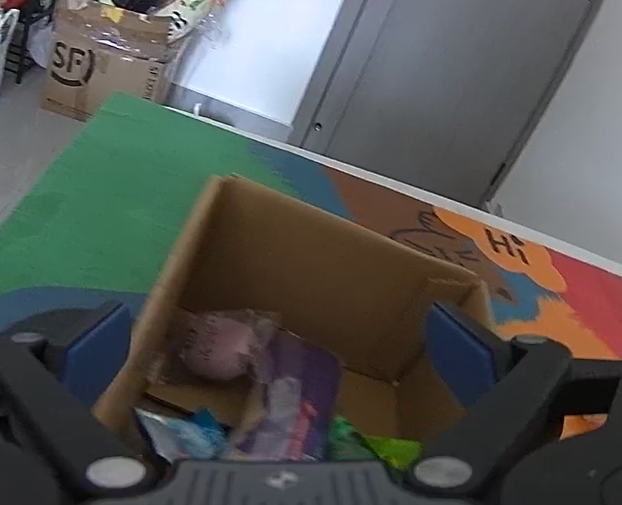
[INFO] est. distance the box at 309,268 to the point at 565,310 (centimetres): 34
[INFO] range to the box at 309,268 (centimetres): 29
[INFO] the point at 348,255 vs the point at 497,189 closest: point at 348,255
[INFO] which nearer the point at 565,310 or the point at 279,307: point at 279,307
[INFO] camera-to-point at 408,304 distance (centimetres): 30
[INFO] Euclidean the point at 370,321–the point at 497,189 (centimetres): 199
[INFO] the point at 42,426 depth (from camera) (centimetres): 7
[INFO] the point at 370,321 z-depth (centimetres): 31
